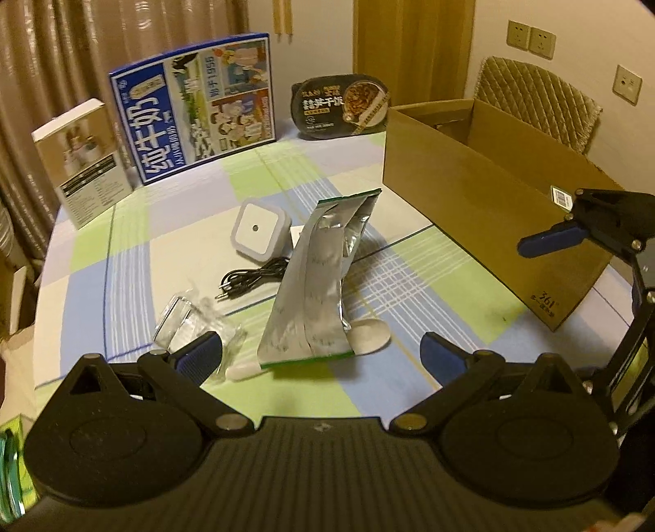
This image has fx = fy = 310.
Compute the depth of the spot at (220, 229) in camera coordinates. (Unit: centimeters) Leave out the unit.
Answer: 39.2
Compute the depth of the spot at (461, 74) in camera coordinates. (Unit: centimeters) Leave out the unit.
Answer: 82.1
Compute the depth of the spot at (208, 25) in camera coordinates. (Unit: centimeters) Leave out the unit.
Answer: 94.5
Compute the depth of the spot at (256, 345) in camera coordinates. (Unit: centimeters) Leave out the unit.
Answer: 27.8
